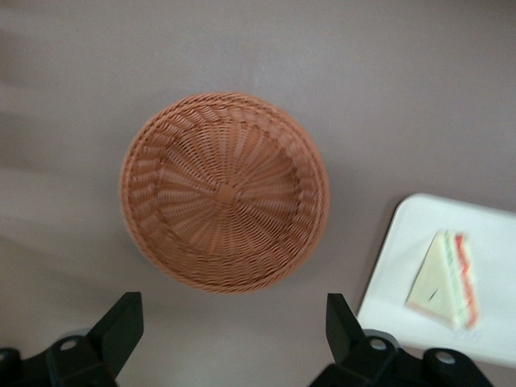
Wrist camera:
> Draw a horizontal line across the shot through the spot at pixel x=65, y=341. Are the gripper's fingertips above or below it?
The gripper's fingertips appear above the spot at pixel x=65, y=341 in the shot.
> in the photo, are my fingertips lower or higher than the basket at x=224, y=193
The fingertips are lower in the photo.
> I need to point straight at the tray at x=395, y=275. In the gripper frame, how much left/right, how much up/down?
It's 24.3 centimeters to the right and 13.8 centimeters down in the gripper's frame.
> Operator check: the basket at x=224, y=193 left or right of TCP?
Going by the photo, left.
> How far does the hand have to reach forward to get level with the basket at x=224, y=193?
31.7 centimeters in the pointing direction.
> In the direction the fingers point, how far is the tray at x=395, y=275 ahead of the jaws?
34.4 centimeters.
